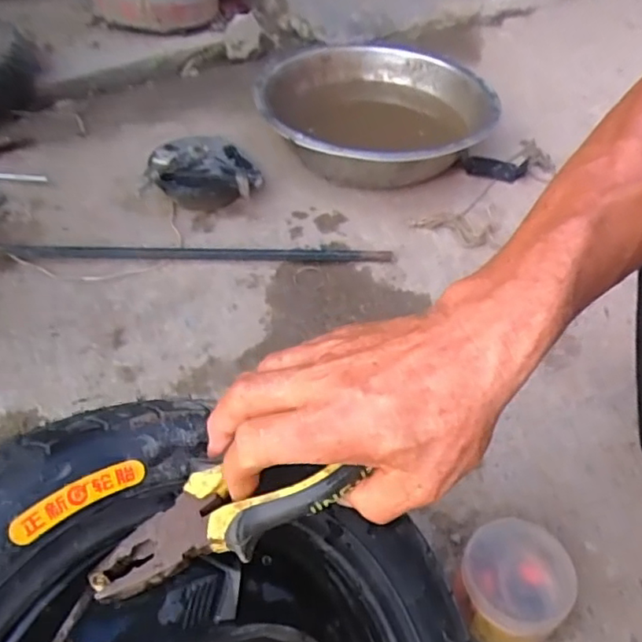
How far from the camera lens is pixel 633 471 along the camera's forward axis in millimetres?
582

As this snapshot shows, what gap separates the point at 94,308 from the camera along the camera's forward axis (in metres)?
0.716

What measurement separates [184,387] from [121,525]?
0.335 m

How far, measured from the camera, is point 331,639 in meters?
0.366

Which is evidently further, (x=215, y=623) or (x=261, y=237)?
(x=261, y=237)

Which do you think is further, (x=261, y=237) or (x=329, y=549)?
(x=261, y=237)

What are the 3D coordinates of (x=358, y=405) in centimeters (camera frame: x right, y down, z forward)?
(1.7, 3.9, 26.7)

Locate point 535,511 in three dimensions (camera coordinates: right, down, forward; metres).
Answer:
(0.203, 0.180, 0.548)

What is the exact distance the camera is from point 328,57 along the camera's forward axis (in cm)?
106.2

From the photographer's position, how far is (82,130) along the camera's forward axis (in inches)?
40.66

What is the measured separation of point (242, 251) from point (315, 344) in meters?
0.502

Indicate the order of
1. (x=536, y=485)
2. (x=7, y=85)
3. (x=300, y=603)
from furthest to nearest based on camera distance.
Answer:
(x=7, y=85), (x=536, y=485), (x=300, y=603)

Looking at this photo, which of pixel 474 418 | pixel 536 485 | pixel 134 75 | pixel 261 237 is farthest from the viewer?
pixel 134 75

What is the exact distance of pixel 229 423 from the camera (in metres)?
0.314

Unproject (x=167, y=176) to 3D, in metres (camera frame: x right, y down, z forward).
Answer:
(-0.222, -0.209, 0.839)

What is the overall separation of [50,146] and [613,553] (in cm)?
100.0

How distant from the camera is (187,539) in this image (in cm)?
30.0

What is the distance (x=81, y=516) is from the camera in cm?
29.3

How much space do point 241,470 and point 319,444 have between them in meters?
0.043

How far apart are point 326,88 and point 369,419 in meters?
0.895

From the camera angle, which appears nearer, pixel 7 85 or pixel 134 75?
pixel 7 85

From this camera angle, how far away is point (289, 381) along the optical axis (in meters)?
0.291

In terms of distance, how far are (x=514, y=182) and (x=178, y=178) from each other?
52.5cm
